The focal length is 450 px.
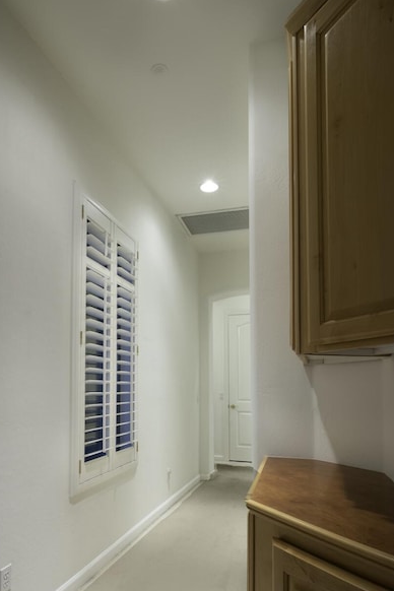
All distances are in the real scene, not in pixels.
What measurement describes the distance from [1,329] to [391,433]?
5.31 ft

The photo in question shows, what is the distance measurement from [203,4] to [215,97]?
2.28ft

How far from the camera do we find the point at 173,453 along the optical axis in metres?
4.22

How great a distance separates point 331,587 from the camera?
928 millimetres

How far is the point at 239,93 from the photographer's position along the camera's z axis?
9.10 ft

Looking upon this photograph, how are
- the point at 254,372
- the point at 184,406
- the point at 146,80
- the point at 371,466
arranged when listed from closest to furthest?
the point at 371,466 → the point at 254,372 → the point at 146,80 → the point at 184,406

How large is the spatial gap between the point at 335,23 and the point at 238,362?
17.0 ft

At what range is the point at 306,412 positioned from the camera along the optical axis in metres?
1.99

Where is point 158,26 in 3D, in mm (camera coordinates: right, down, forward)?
(-188, -1253, 2234)

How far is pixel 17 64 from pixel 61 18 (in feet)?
0.94

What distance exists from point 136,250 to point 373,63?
2.45 meters

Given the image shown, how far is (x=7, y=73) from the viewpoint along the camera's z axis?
2.09 m

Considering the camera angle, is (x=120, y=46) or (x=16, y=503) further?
(x=120, y=46)

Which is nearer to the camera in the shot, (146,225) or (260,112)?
(260,112)

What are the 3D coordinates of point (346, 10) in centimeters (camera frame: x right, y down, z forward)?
(43, -82, 142)

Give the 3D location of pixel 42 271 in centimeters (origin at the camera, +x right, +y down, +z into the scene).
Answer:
(-79, -12, 225)

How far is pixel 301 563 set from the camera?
3.32 ft

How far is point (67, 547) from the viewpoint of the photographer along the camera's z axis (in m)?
2.26

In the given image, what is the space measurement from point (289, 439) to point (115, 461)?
1388mm

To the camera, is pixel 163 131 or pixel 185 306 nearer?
pixel 163 131

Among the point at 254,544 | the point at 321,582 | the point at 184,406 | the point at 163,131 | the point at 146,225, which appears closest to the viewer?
the point at 321,582

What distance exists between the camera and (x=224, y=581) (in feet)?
8.17

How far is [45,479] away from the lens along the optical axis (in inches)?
82.8
